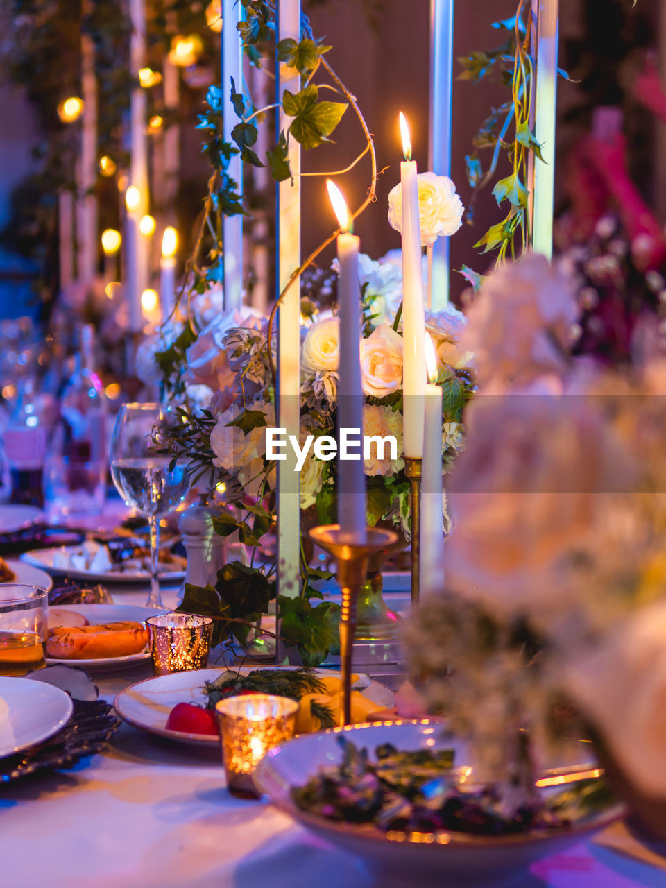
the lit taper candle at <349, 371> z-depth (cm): 92
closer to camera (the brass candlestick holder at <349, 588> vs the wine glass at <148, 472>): brass candlestick holder
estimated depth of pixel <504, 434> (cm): 72
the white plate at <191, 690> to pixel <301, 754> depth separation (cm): 27
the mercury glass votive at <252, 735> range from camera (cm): 97
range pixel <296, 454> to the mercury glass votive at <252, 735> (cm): 35
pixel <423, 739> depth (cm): 95
